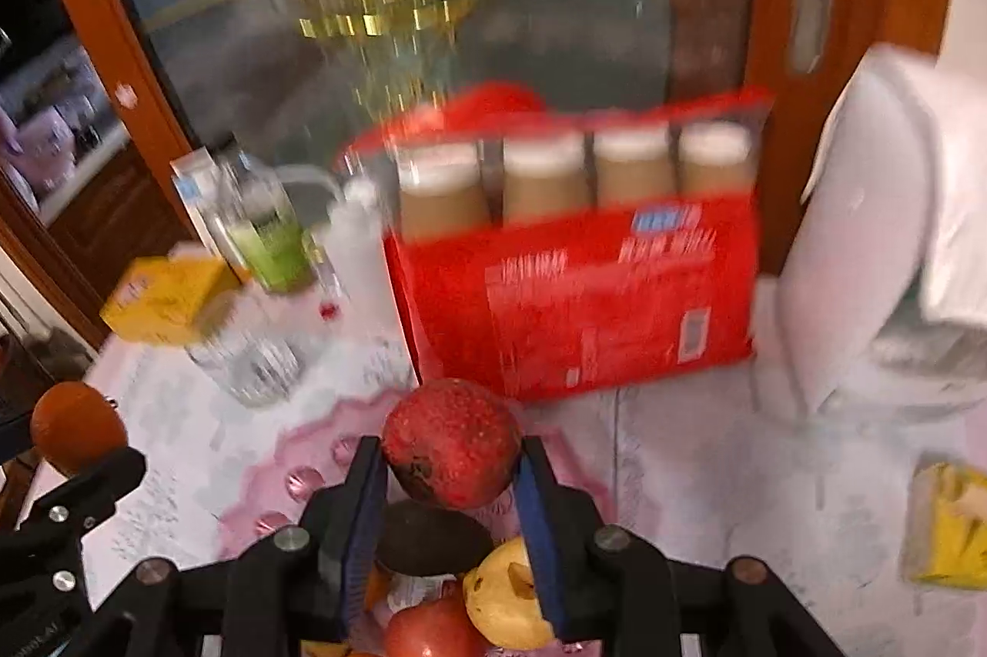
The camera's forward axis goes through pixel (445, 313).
What is the camera-relative position of the red apple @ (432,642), in cm, with the axes x forward, y right, z down?
=> (22.6, -1.0, 18.2)
